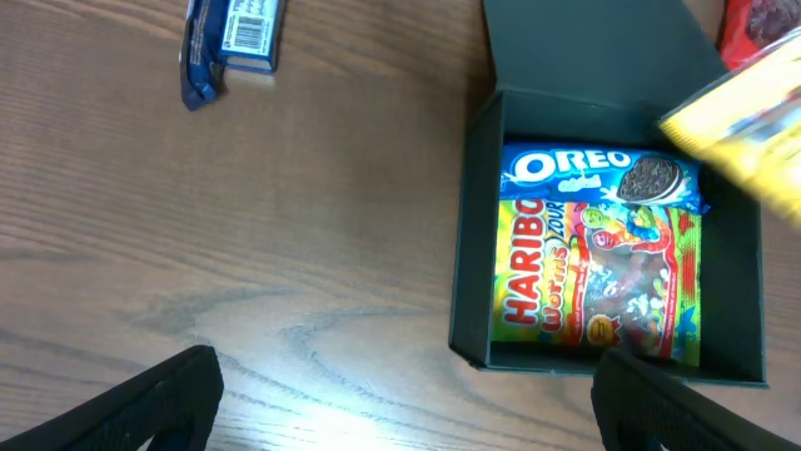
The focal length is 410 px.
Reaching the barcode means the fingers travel 117 millimeters left, 74 millimeters up and 276 millimeters forward.
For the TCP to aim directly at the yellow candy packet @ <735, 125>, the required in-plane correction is 164 millimeters right and 29 millimeters up.
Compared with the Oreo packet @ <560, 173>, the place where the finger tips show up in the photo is lower.
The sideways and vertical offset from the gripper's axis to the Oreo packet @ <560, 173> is 117 millimeters right and 26 millimeters down.
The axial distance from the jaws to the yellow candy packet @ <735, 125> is 130 millimeters.
